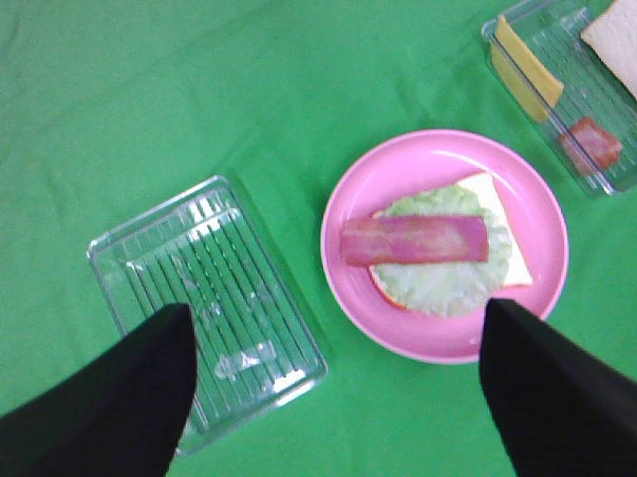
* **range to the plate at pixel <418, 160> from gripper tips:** 0.382 m
